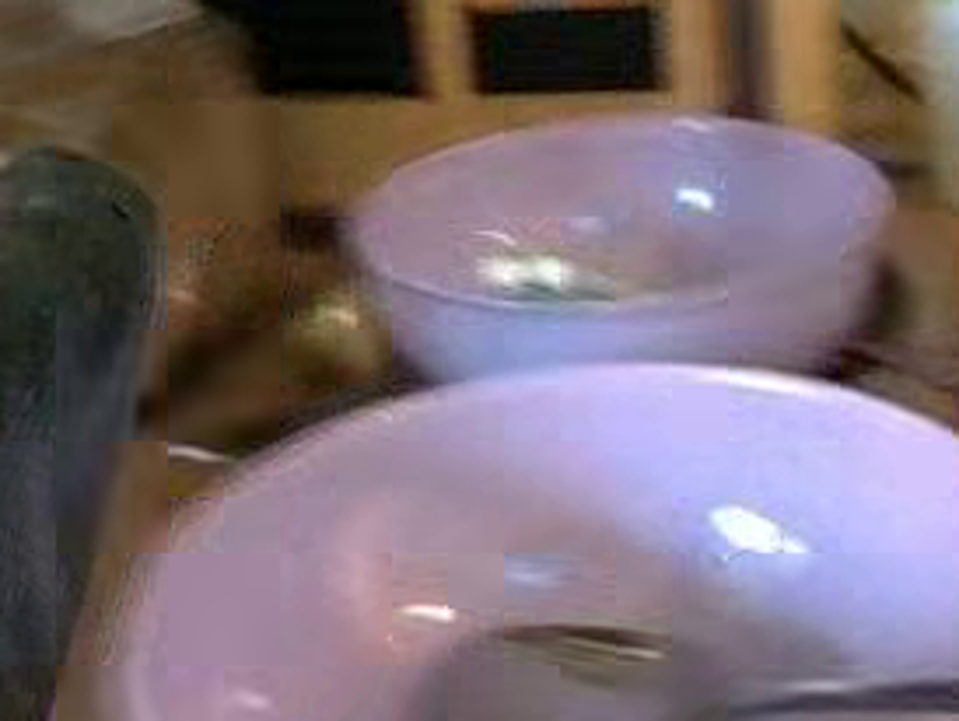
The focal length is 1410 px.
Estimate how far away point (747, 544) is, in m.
0.268
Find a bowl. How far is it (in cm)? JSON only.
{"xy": [726, 232], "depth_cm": 41.9}
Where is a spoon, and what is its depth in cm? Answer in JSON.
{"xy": [554, 705], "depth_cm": 24.8}
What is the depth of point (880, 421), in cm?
26.1
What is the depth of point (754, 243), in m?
0.410
